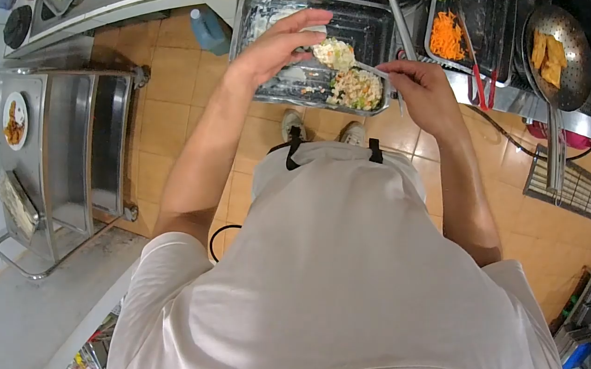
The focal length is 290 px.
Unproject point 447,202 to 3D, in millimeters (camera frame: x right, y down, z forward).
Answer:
(216, 26, 368)

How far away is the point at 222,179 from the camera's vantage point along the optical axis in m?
0.40

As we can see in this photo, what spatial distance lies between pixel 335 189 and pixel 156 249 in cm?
22.0

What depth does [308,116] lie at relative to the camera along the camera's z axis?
141.8 centimetres

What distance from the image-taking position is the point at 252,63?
34.2 centimetres

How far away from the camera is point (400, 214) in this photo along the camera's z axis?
0.992 feet

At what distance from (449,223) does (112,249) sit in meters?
1.75

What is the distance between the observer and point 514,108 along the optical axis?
1.906 feet

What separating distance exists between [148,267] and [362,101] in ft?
1.67

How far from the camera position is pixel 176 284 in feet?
0.82

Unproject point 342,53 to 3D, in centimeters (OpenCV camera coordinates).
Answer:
(6.1, -17.5, 35.0)

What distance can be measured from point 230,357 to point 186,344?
37mm

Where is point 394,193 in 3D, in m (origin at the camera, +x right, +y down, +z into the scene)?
(0.128, 0.011, 0.355)

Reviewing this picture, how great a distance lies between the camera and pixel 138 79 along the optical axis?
4.131 ft

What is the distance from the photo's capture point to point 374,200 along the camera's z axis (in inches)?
12.28

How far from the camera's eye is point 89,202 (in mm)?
1083
